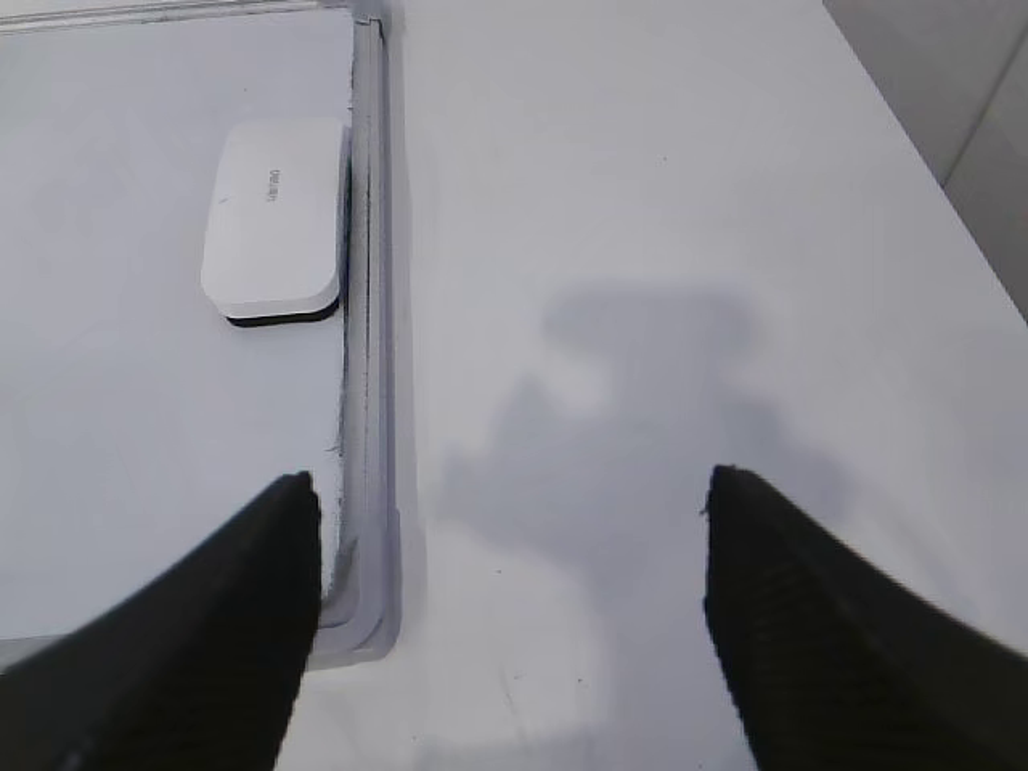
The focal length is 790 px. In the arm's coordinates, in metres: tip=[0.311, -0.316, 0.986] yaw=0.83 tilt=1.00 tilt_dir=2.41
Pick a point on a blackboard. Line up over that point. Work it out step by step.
Blackboard: pixel (367, 619)
Where the gripper would land: (506, 722)
Error right in the picture: about -0.052 m
Error up in the picture: about 0.033 m
Picture right, in the arm's axes = (cos(yaw), sin(yaw)) = (cos(0.83), sin(0.83)) = (0.675, 0.738)
Picture up, in the arm's axes = (-sin(yaw), cos(yaw)) = (-0.738, 0.675)
Move = error right * picture right + error up * picture up = -0.052 * (0.675, 0.738) + 0.033 * (-0.738, 0.675) = (-0.059, -0.016) m
Target = tip + move = (0.311, -0.316) + (-0.059, -0.016) = (0.252, -0.332) m
Length of the move = sqrt((-0.059)^2 + (-0.016)^2) = 0.061 m
Already lined up (within 0.02 m)? 0.061 >= 0.02, so no
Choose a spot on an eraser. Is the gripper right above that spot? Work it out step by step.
Eraser: pixel (277, 222)
Where the gripper would land: (506, 722)
Error right in the picture: about -0.107 m
Error up in the picture: about 0.215 m
Picture right, in the arm's axes = (cos(yaw), sin(yaw)) = (cos(0.83), sin(0.83)) = (0.675, 0.738)
Picture up, in the arm's axes = (-sin(yaw), cos(yaw)) = (-0.738, 0.675)
Move = error right * picture right + error up * picture up = -0.107 * (0.675, 0.738) + 0.215 * (-0.738, 0.675) = (-0.231, 0.066) m
Target = tip + move = (0.311, -0.316) + (-0.231, 0.066) = (0.080, -0.250) m
Length of the move = sqrt((-0.231)^2 + 0.066^2) = 0.240 m
Lined up (within 0.02 m)? 0.240 >= 0.02, so no
